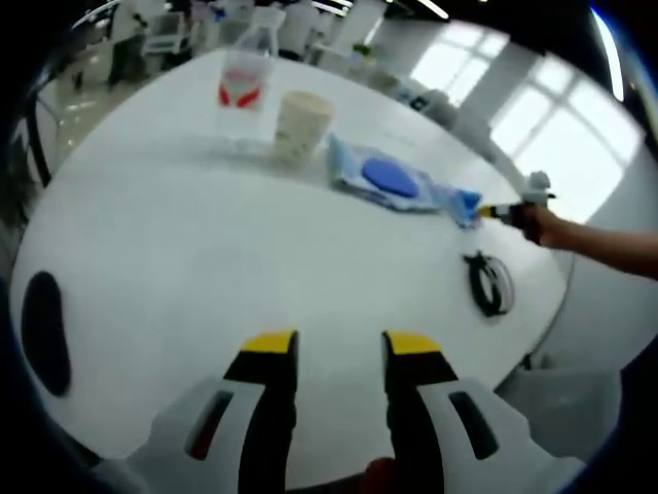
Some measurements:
In this image, is point [478, 340] over 4 inches away from the camera?
Answer: Yep.
Next: point [398, 156] or point [523, 240], which is closer to the camera?
Answer: point [398, 156]
Seen from the camera, which is farther off, point [329, 401] or point [379, 75]?
Answer: point [379, 75]
Depth ordering question: point [224, 256] in front of point [355, 67] relative to the camera?
Answer: Yep.
Point [355, 67] and point [478, 340]: distance in inches? Leave out the unit.
Answer: 121.2
